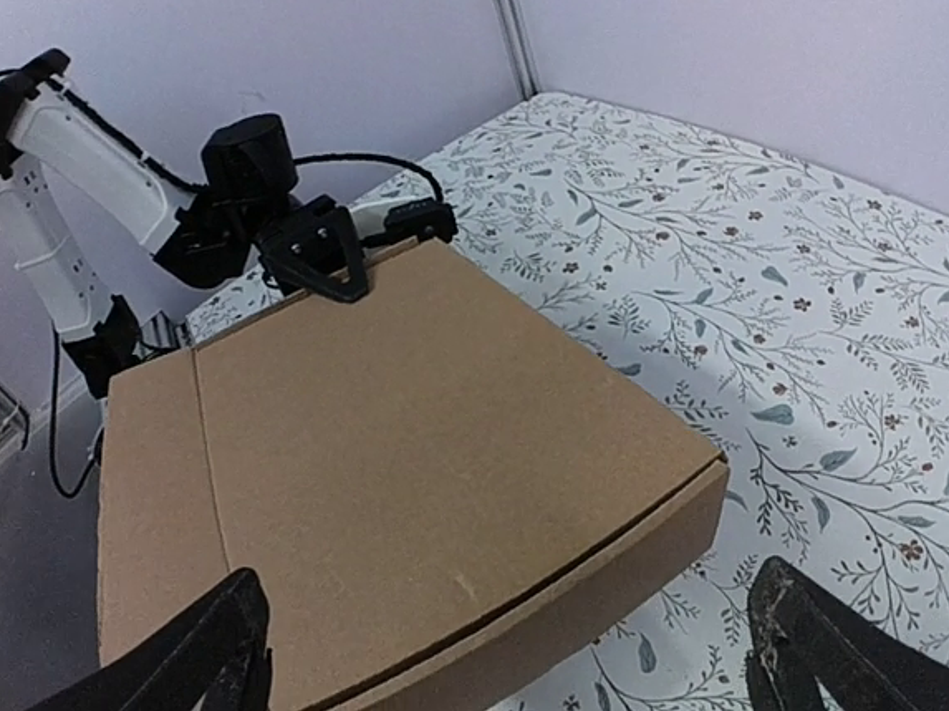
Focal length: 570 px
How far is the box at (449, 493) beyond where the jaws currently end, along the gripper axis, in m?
0.097 m
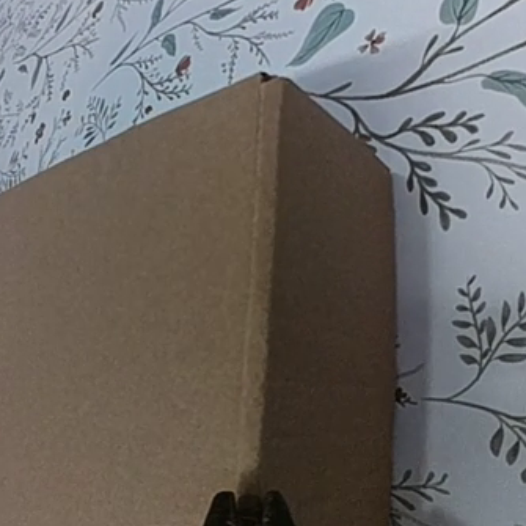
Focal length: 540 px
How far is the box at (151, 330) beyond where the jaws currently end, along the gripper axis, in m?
0.041 m
